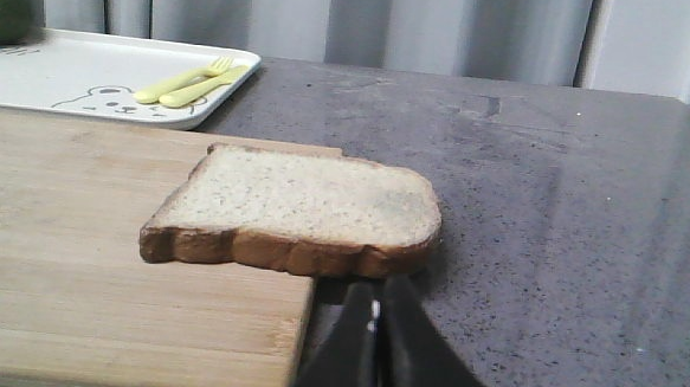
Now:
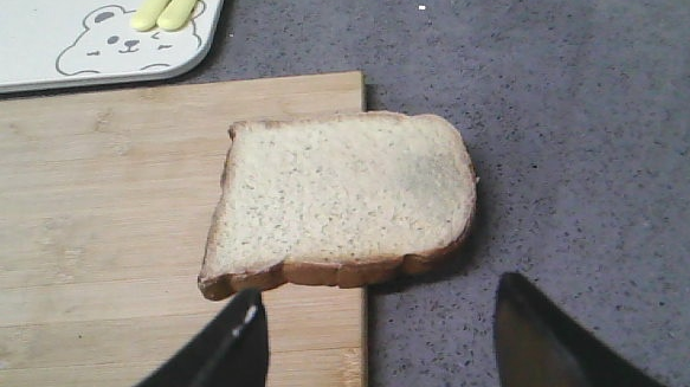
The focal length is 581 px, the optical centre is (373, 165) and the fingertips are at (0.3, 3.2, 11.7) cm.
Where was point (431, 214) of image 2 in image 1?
[395, 225]
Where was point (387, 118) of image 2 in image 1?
[364, 164]
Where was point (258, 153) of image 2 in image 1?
[233, 163]
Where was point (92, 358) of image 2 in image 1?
out of view
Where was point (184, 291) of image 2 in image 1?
[117, 251]
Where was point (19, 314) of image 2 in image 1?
out of view
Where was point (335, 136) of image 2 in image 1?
[311, 165]
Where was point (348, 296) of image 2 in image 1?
[295, 282]
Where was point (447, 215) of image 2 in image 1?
[411, 228]
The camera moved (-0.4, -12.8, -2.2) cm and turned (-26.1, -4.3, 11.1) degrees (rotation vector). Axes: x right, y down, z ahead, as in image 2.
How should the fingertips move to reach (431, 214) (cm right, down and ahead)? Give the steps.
Same point in image 1: (395, 225)
Lens distortion: small
Corrected for the turn = (395, 225) rotated by (26.1, 4.3, -11.1) degrees = (427, -58)
Parallax in y = -58 - 214 = -272 px
Pixels from centre = -58 - 165 = -223 px
Depth = (focal length * move down - pixels from centre * move ahead) / parallax = (581 * (-12.8) - (-223) * (-2.2)) / (-272) = (-7436.8 - 490.6) / (-272) = -7927.4 / (-272) = 29.1 cm
Right of the camera = (x - centre x) * depth / focal length = (431 - 373) * 29.1 / 581 = 2.9 cm
Down from the camera = (y - centre y) * depth / focal length = (214 - 165) * 29.1 / 581 = 2.5 cm
From the fingertips = (right, down, depth) - fingertips = (2.9, 2.5, 29.1) - (0.3, 3.2, 11.7) = (2.6, -0.7, 17.4) cm
Would closing now pinch that exact spot? no
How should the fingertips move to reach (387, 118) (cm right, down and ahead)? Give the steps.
Same point in image 1: (364, 164)
Lens distortion: small
Corrected for the turn = (364, 164) rotated by (26.1, 4.3, -11.1) degrees = (382, -122)
Parallax in y = -122 - 118 = -240 px
Pixels from centre = -122 - 165 = -287 px
Depth = (focal length * move down - pixels from centre * move ahead) / parallax = (581 * (-12.8) - (-287) * (-2.2)) / (-240) = (-7436.8 - 631.4) / (-240) = -8068.2 / (-240) = 33.6 cm
Right of the camera = (x - centre x) * depth / focal length = (387 - 373) * 33.6 / 581 = 0.8 cm
Down from the camera = (y - centre y) * depth / focal length = (118 - 165) * 33.6 / 581 = -2.7 cm
From the fingertips = (right, down, depth) - fingertips = (0.8, -2.7, 33.6) - (0.3, 3.2, 11.7) = (0.5, -5.9, 21.9) cm
Would closing now pinch that exact spot? no
